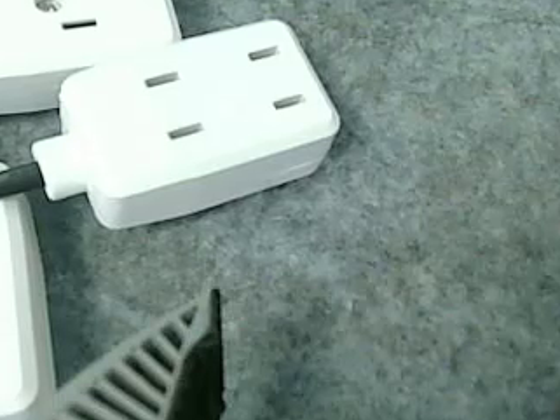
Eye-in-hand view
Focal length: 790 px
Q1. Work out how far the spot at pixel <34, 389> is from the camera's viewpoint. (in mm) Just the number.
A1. 136

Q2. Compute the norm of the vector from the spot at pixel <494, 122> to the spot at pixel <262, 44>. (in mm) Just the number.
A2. 58

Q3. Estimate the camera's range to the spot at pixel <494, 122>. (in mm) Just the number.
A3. 179

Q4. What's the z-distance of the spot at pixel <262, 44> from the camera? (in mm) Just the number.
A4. 160

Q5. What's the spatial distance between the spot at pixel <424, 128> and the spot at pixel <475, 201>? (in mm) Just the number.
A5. 20

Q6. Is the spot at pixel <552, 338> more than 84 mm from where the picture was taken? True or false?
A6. True.

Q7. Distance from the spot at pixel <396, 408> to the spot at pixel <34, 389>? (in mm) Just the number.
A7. 68

